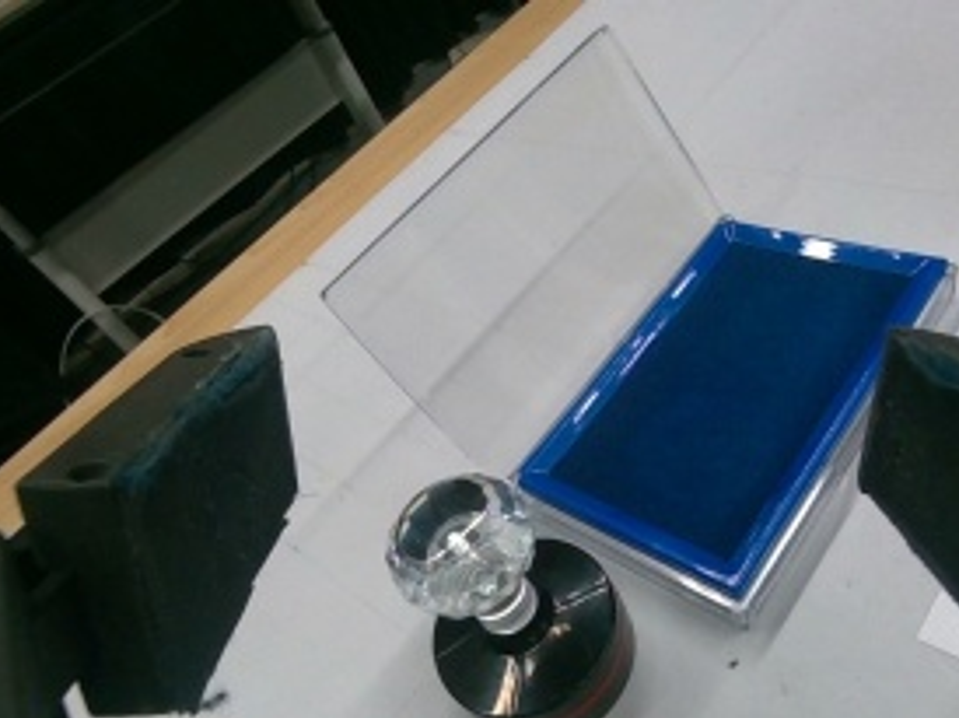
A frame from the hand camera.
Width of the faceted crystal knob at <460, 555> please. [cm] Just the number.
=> 3.2
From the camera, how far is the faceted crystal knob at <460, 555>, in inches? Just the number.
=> 6.6
